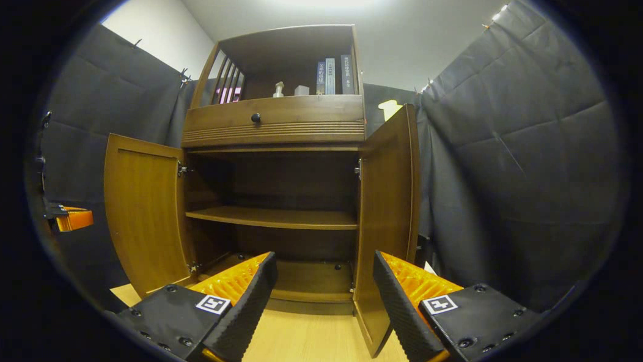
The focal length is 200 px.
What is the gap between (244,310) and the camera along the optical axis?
69mm

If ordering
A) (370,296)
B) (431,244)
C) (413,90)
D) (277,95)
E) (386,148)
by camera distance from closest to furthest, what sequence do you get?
1. (386,148)
2. (370,296)
3. (277,95)
4. (431,244)
5. (413,90)

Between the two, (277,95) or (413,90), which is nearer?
(277,95)

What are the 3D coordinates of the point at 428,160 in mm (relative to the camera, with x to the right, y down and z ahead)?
(714, -148, 1158)

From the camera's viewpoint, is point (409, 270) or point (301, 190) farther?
point (301, 190)

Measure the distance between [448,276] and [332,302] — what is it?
766mm

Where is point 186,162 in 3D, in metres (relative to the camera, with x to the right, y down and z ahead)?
(-0.423, -0.060, 0.503)

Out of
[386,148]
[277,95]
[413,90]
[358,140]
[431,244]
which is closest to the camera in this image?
[386,148]

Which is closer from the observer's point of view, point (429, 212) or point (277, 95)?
point (277, 95)

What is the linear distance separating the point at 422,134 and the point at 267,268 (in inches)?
54.89

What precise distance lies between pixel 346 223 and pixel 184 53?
1761 millimetres

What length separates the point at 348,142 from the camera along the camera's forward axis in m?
0.47

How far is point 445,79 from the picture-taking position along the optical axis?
0.86m

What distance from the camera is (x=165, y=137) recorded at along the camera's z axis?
0.95 meters

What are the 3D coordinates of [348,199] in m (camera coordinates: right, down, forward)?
(0.109, 0.085, 0.797)

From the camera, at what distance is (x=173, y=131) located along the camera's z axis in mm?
980

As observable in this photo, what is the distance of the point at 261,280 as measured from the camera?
0.353 ft

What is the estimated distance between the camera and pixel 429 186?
3.774ft

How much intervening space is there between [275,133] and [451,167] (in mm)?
954

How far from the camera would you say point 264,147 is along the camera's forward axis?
48.5 cm

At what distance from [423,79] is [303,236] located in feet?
5.25

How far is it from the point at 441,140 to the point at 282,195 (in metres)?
0.99

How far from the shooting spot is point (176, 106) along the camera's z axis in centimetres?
98.0
